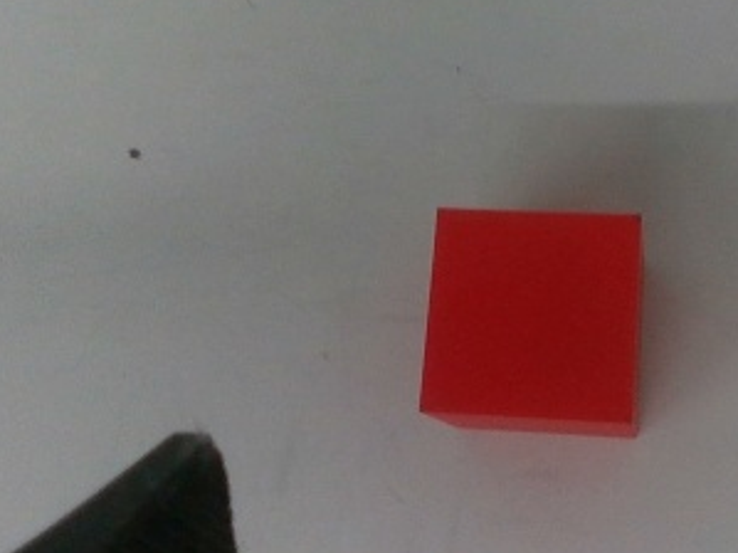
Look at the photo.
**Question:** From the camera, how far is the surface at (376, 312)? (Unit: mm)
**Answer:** 314mm

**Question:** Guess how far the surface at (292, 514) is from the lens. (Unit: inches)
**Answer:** 12.1in

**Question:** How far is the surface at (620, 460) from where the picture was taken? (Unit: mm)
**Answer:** 288mm

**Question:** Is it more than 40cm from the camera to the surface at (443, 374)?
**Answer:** no

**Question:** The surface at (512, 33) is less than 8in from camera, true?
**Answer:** no

